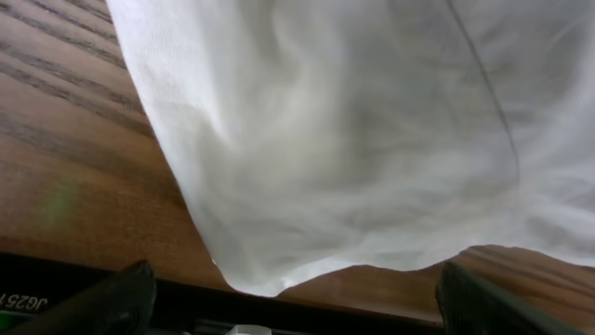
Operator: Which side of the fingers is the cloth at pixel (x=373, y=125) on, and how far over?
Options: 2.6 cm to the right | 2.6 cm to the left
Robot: 2.6 cm to the right
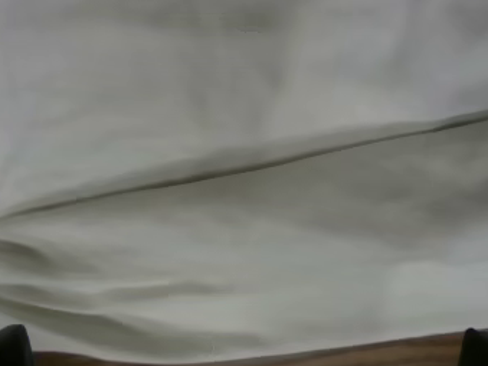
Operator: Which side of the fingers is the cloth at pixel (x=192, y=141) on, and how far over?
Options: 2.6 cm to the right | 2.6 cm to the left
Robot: 2.6 cm to the left
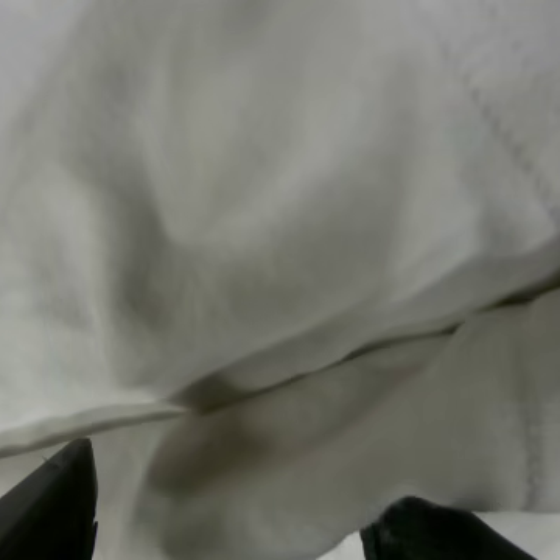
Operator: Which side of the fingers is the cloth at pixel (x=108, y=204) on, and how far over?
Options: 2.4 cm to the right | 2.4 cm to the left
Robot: 2.4 cm to the left
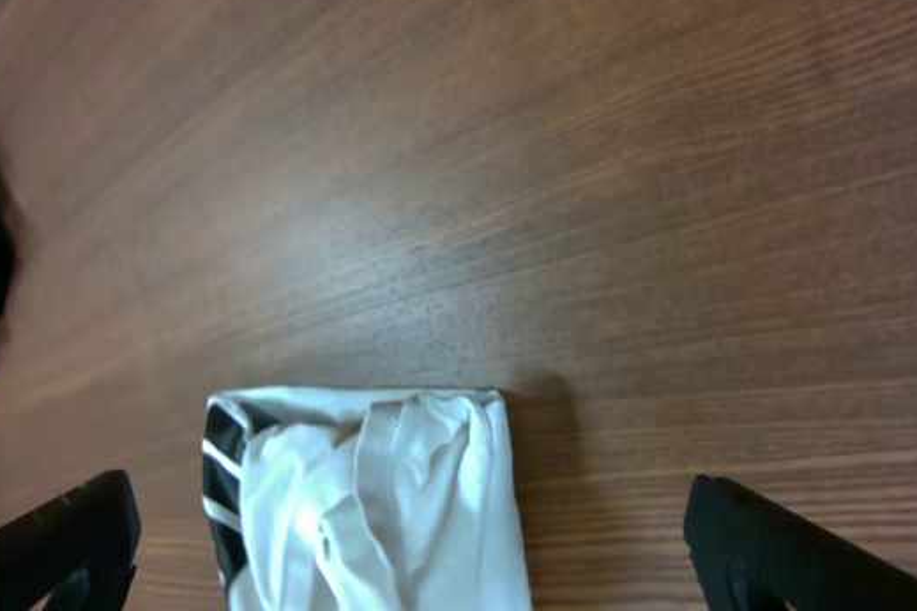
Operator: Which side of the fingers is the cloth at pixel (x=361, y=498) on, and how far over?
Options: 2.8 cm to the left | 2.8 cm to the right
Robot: 2.8 cm to the left
